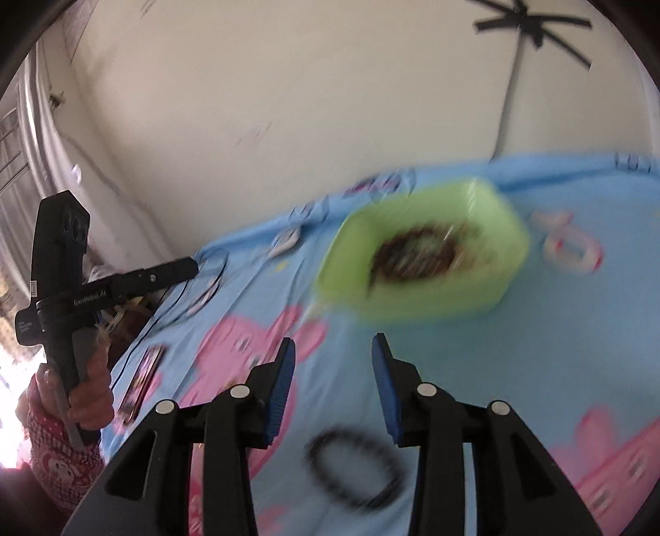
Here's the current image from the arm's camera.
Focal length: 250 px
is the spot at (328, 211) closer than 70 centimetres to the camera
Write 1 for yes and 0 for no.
1
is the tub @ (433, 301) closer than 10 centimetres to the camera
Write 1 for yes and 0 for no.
0
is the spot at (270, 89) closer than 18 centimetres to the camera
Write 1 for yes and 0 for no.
0
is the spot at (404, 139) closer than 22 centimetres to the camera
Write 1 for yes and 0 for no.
0
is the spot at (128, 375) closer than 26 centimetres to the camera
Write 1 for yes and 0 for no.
0
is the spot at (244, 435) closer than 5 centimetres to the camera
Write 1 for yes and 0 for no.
0
